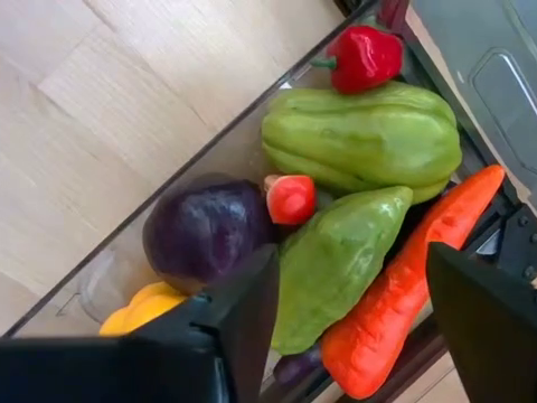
Query: Would a small move of the gripper to the camera's right take it farther from the purple eggplant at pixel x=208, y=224?
Result: yes
Query: If the carrot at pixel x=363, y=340 were shoved sideways into the yellow pepper at pixel x=156, y=298, which side of the carrot would take the hit, left or right, as the camera sees it?
Result: left
Query: Camera's view: is rightward or leftward the way to push the yellow pepper at pixel x=156, y=298 so it ends up touching the carrot?
Result: rightward
Query: If the aim is to nudge the purple eggplant so it ends up nearer the small red pepper at pixel x=365, y=54, should the gripper contact the purple eggplant on its left or right side from the camera's perspective?
Result: left
Query: Sorting detections by x descending, would the small red pepper at pixel x=365, y=54 come after or before an object sitting exactly at the image centre?
Result: before
